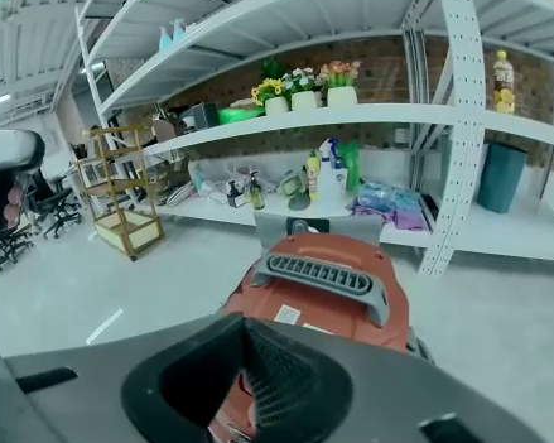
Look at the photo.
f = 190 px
What distance is pixel (356, 311) from the camera at? -> About 0.181m.
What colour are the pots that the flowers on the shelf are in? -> The flower pots are white.
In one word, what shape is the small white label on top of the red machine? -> Square
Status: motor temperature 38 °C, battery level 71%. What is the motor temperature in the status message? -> The motor temperature is 38 °C.
Tell me by how much pixel (130, 323) is farther from the camera than pixel (353, 271). -> About 0.444m.
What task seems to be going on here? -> The gripper seems to be approaching the red machine, perhaps to take hold of its handle.
From where the camera sits, does pixel (222, 293) lie nearer than the grey vented handle at (328, 270)? Answer yes or no. -> No.
